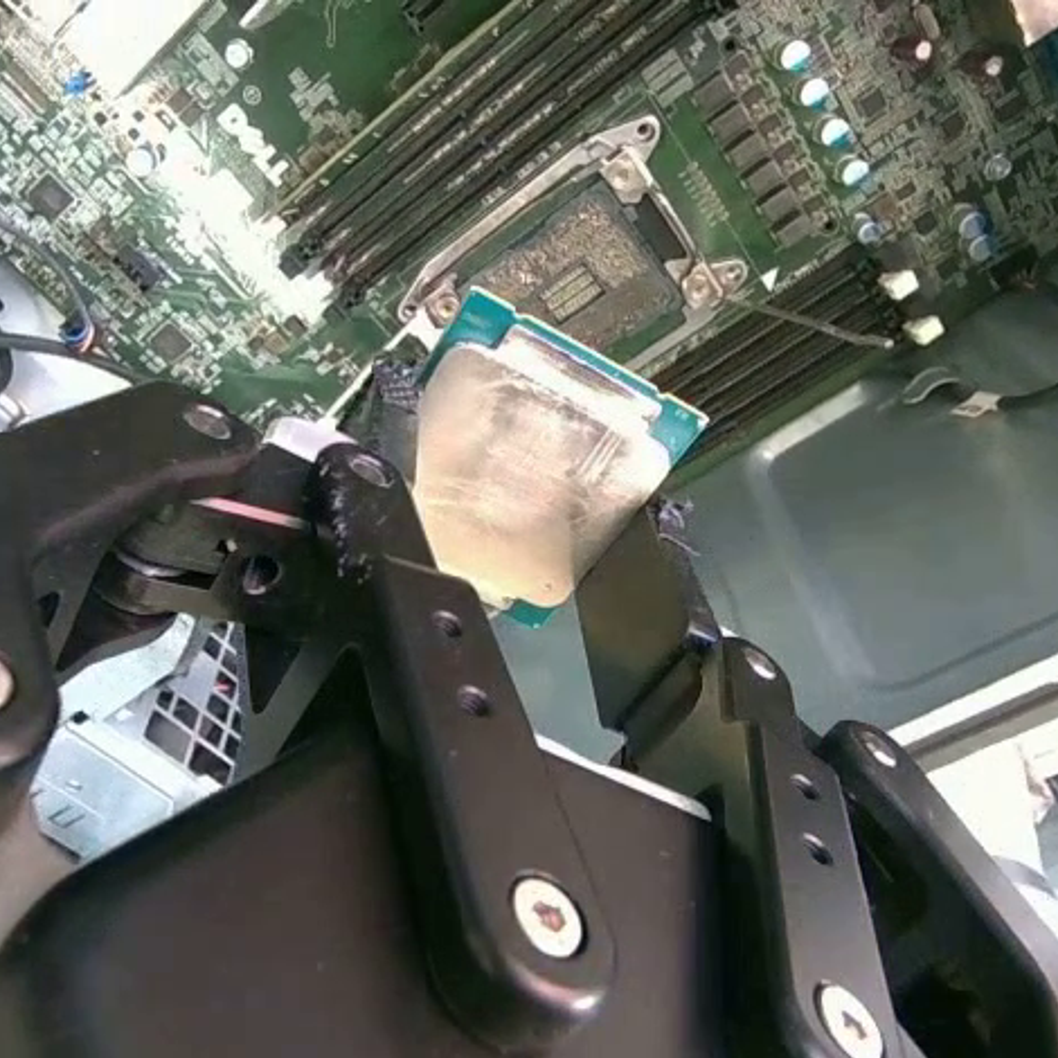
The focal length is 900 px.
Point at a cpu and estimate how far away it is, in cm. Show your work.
Pixel: (527, 471)
Edges: (419, 406), (624, 523)
Size in pixels = √((624 - 419)² + (523 - 406)²) = 236 px
Actual size ≈ 4.0 cm
Distance = focal length · actual size / size in pixels = 900 · 4.0 / 236 = 15.3 cm
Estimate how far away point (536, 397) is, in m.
0.139
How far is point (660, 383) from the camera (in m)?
0.319
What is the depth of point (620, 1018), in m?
0.065
